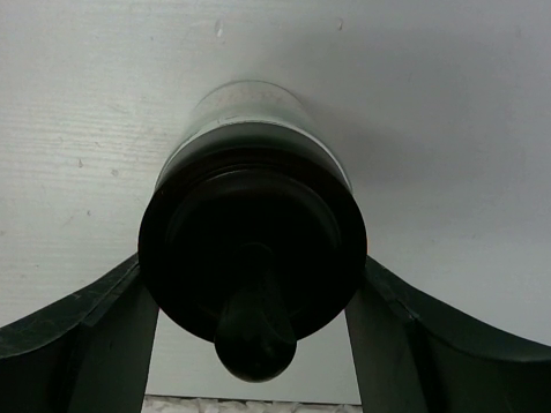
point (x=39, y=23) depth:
7.5 in
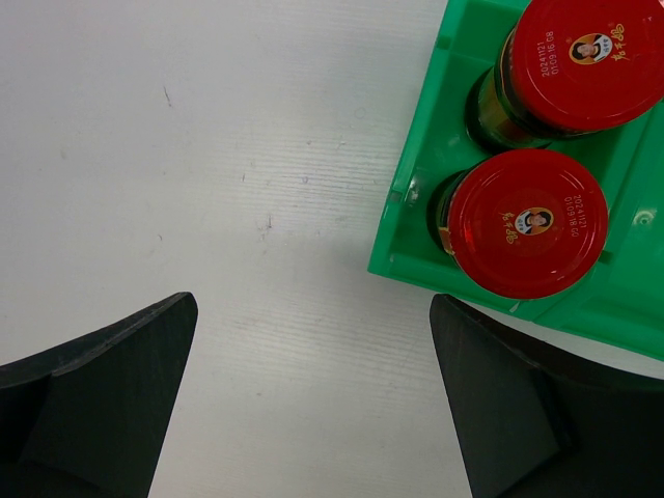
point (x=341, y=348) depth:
13.1 in
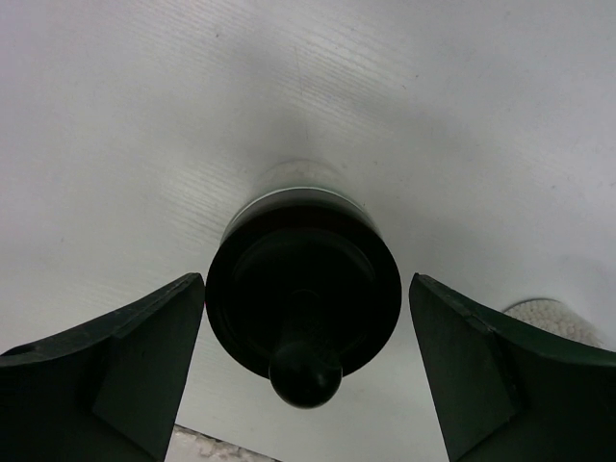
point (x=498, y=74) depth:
7.8 in
